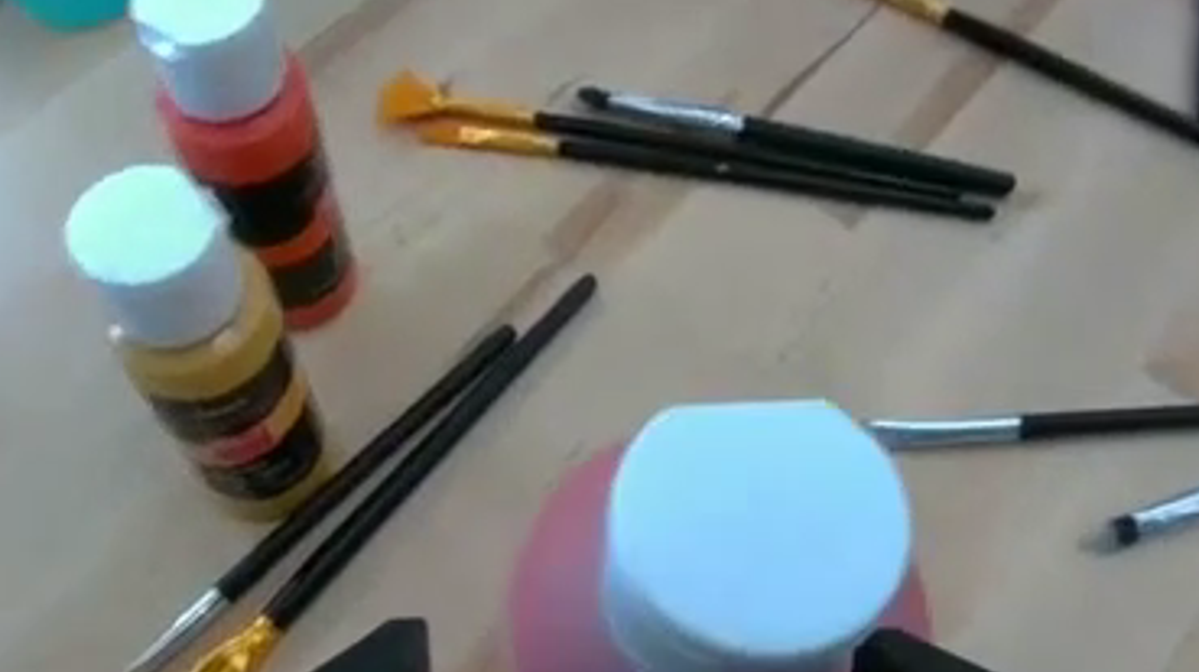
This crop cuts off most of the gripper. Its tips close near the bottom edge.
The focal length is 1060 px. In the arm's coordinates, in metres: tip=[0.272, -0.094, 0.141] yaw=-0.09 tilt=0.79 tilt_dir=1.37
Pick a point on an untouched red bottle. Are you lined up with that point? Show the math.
Untouched red bottle: at (696, 667)
Going straight down, the gripper lands at: (645, 667)
Error right in the image ≈ 0.004 m
Error up in the image ≈ -0.002 m
Image right, in the arm's axes = (cos(yaw), sin(yaw)) = (cos(-0.09), sin(-0.09)) = (0.996, -0.090)
Image up, in the arm's axes = (-sin(yaw), cos(yaw)) = (0.090, 0.996)
Move = error right × image right + error up × image up = 0.004 × (0.996, -0.090) + (-0.002) × (0.090, 0.996) = (0.004, -0.002) m
Goal = tip + move = (0.272, -0.094) + (0.004, -0.002) = (0.276, -0.096) m
Length of the move = √(0.004² + (-0.002)²) = 0.004 m
Lined up (within 0.02 m)? 0.004 < 0.02, so yes
